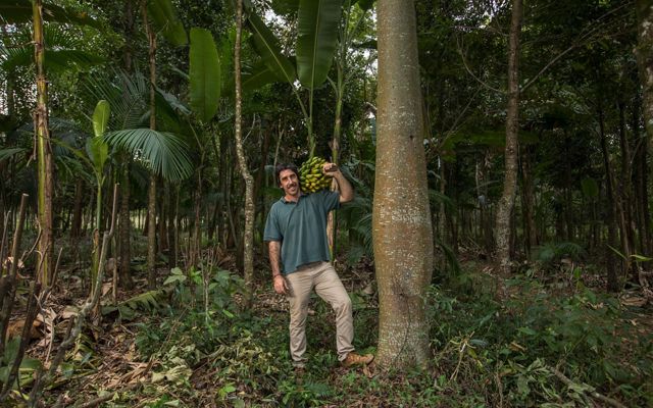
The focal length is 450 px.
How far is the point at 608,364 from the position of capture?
3018 millimetres

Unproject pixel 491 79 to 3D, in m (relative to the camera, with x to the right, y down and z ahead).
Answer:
(2.69, -2.04, 7.35)

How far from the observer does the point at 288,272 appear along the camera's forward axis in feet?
12.2

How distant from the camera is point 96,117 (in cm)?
444

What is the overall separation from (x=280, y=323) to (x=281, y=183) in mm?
1446

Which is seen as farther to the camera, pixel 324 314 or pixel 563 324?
pixel 324 314

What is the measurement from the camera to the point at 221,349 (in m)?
3.47

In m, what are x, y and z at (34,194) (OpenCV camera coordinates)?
(-5.23, -0.17, 8.06)

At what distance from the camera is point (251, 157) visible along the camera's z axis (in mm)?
9320

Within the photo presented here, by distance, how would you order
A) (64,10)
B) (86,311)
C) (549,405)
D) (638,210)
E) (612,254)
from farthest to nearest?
(638,210), (612,254), (64,10), (549,405), (86,311)

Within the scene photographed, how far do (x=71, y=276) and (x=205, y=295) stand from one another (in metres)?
4.09

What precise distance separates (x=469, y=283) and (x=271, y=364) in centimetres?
233

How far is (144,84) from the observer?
5.36m

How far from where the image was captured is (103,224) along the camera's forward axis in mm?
9219

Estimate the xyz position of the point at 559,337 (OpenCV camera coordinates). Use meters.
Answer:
(1.75, 1.00, 3.38)

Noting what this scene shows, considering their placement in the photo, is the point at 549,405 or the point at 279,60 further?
the point at 279,60

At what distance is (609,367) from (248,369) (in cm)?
246

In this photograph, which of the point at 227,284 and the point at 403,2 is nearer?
the point at 403,2

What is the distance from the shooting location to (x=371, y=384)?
10.1 ft

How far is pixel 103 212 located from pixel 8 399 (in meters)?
6.84

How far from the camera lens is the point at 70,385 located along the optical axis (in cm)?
333

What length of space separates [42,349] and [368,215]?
372 centimetres

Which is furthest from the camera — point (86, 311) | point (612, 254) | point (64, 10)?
point (612, 254)
